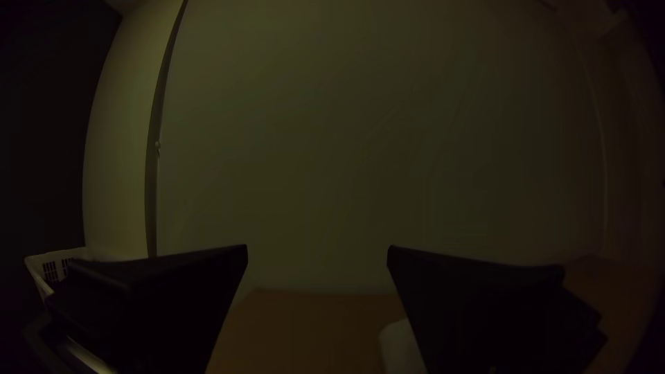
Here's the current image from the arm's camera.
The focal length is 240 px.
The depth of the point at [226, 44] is 0.61 meters.
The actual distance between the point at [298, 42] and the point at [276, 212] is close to 0.48 meters.
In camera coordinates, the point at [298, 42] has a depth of 0.59 meters.
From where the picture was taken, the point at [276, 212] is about 0.60 meters away.
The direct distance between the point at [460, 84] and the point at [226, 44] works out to 0.71 meters.
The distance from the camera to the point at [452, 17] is 0.54 meters.
